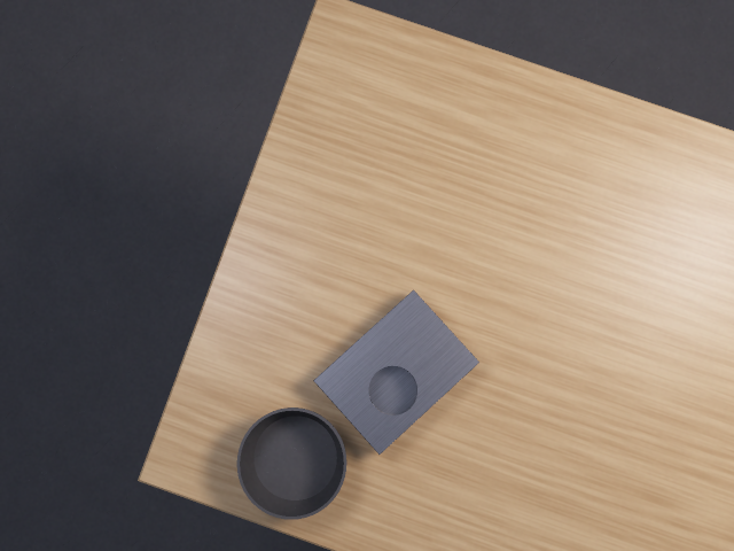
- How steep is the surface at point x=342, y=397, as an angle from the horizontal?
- 0°
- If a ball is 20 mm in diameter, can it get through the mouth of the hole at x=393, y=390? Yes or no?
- yes
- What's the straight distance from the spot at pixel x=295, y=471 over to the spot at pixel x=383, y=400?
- 105 mm
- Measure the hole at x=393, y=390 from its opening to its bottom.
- 20 mm
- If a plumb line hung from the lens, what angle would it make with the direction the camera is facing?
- 6°
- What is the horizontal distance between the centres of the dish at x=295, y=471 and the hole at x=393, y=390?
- 110 mm
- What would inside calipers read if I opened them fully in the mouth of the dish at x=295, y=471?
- 92 mm
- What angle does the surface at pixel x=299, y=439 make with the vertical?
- 90°
